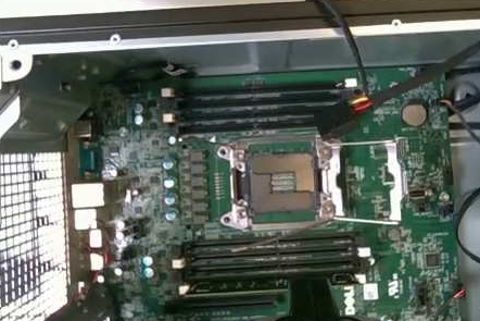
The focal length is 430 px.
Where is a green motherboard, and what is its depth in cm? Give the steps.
Position in the image: (227, 168)
Edges: (113, 212), (451, 200)
Size in pixels = √((451 - 113)² + (212 - 200)²) = 338 px
Real size ≈ 28.2 cm
Depth = focal length · real size / size in pixels = 430 · 28.2 / 338 = 35.9 cm
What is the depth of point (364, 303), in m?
0.356
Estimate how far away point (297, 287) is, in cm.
13.2
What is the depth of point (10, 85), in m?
0.214
